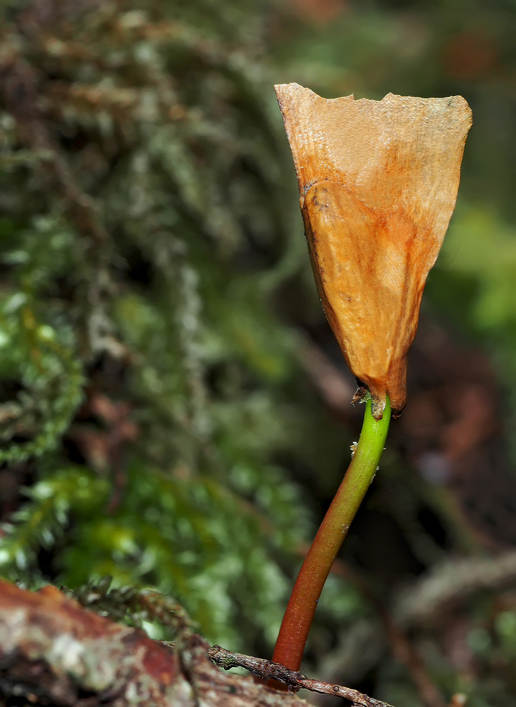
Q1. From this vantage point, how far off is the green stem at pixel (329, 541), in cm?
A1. 3.9

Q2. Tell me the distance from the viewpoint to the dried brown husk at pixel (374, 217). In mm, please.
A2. 39

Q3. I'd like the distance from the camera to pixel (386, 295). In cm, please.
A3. 3.9

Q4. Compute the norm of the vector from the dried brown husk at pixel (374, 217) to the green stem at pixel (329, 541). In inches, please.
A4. 0.6

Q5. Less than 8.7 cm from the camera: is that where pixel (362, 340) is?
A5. Yep

